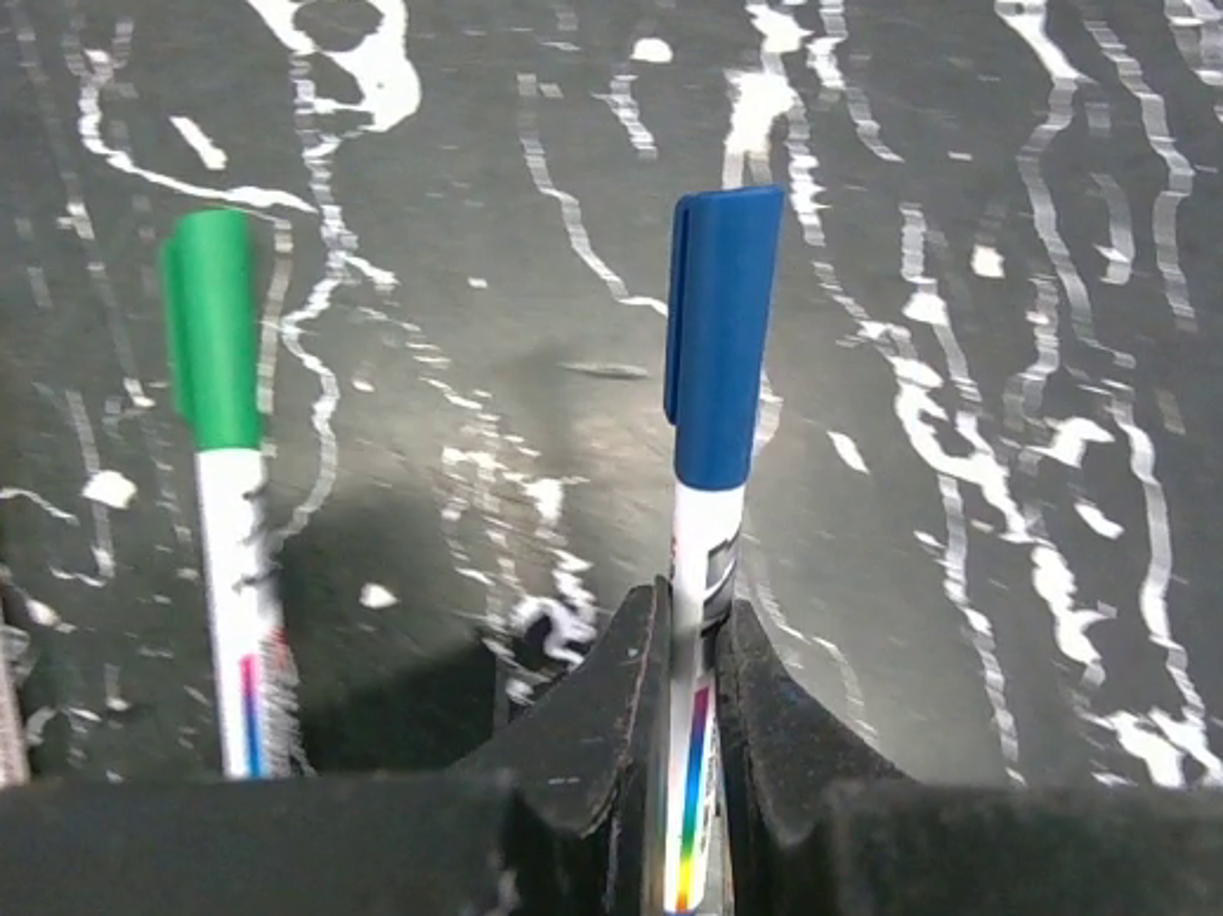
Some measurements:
will need to grip the blue cap at (726, 244), how wide is it -> Approximately 0.013 metres.
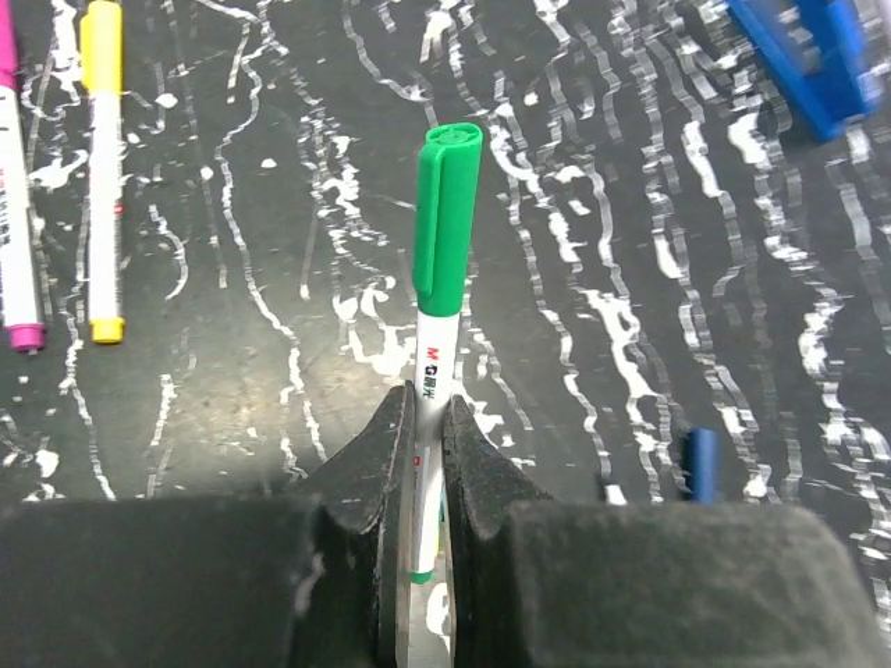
will need to grip the green cap at (453, 146), how wide is it -> Approximately 0.012 metres.
